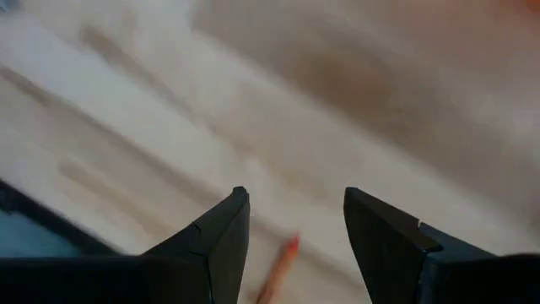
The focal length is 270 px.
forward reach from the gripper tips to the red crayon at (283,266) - 6 cm
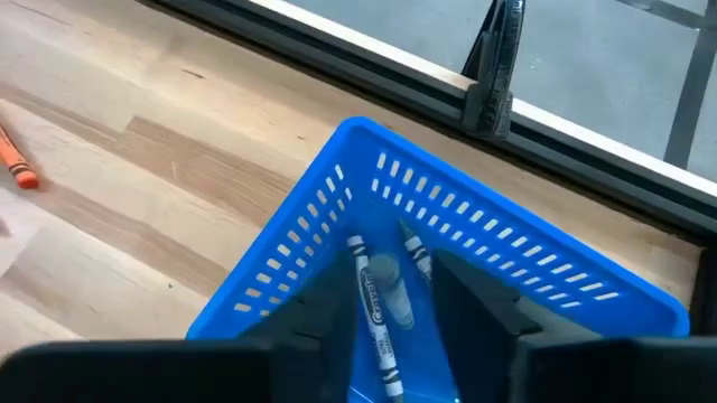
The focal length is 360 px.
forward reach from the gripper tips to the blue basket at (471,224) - 6 cm
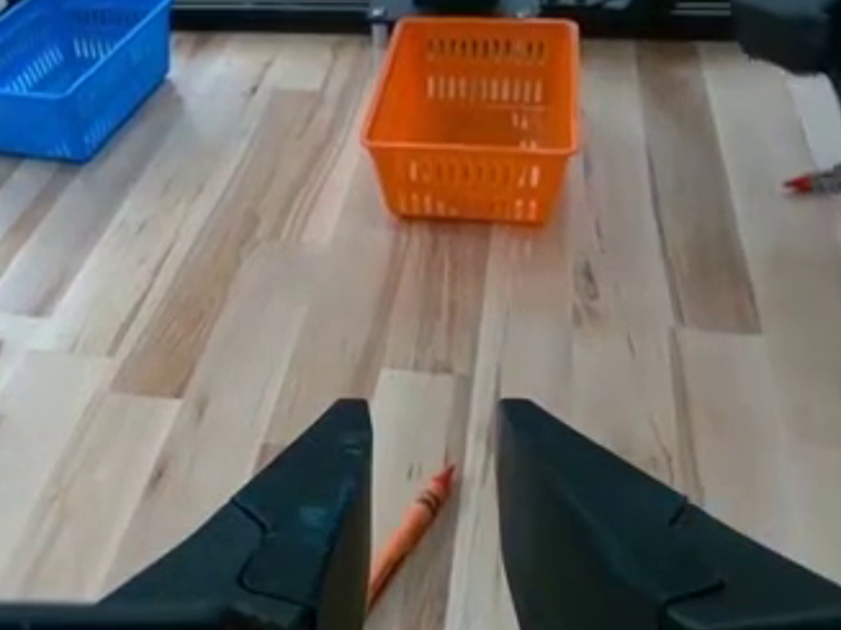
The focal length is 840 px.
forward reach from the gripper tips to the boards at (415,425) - 23 cm
